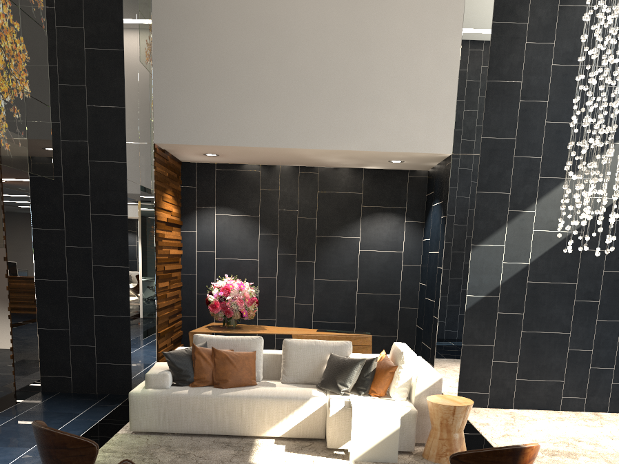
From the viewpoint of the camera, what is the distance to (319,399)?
5.19m

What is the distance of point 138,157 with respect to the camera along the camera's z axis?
6.80 m

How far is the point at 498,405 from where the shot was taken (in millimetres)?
6695

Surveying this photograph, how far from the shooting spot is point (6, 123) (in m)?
4.46

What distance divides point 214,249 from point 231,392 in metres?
3.09

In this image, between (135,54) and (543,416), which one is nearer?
(543,416)

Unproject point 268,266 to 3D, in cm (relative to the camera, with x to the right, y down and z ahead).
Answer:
(-55, 46, 805)

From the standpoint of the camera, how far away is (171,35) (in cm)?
684

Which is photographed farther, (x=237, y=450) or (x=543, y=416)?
(x=543, y=416)

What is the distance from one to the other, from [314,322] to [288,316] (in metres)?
0.37

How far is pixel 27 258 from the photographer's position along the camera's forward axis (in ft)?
22.2

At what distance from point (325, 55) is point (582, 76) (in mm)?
2521

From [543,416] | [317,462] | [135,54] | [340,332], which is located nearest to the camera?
[317,462]

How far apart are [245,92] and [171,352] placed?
2.93m

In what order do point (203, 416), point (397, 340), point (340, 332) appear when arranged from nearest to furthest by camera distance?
point (203, 416)
point (340, 332)
point (397, 340)

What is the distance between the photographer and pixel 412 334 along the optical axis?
8.01 m

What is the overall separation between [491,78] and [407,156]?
3.67 ft

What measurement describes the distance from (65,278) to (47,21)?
8.61 ft

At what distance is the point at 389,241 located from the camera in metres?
8.05

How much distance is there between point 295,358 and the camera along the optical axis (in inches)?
228

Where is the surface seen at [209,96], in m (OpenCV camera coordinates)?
(-1.07, -1.38, 6.82)

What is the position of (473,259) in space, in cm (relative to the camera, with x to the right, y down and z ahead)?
(183, 31, 676)

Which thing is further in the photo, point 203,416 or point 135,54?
point 135,54
